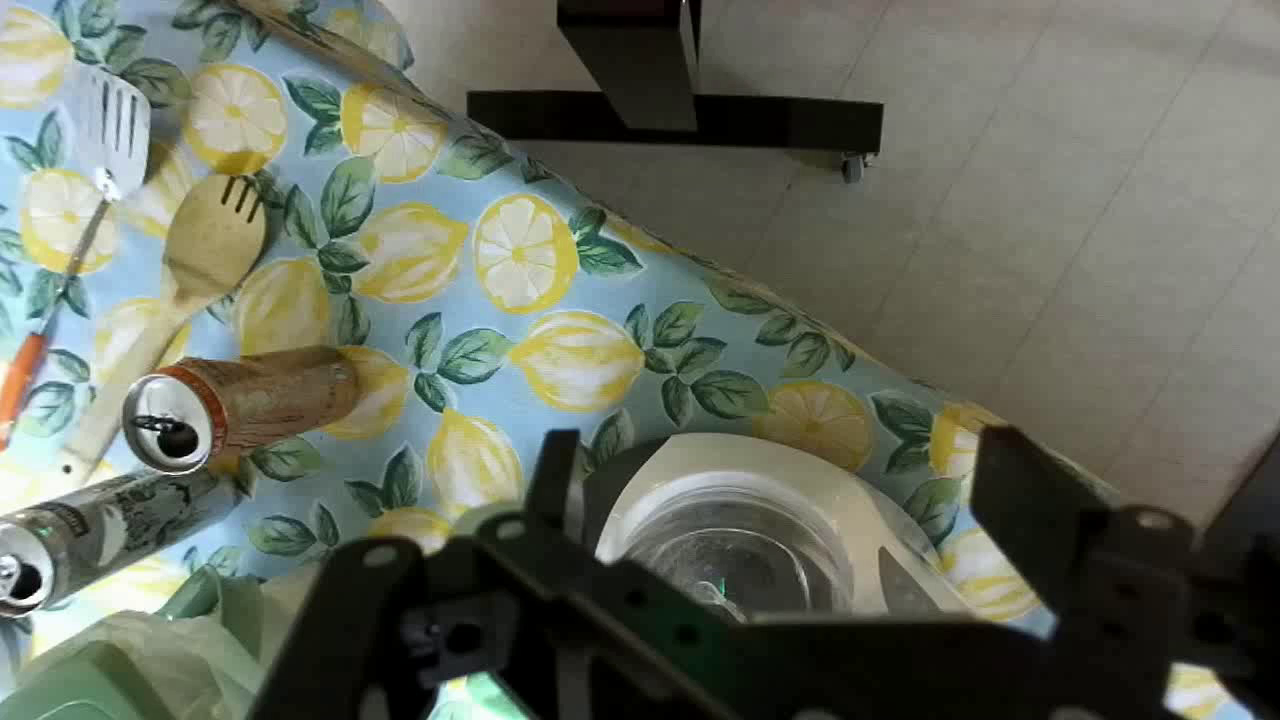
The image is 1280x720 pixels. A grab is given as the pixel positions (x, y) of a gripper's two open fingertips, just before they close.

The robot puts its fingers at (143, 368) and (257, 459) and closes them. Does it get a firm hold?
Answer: Yes

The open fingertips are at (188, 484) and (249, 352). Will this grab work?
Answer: Yes

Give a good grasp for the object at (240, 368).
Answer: [[180, 341], [230, 477]]

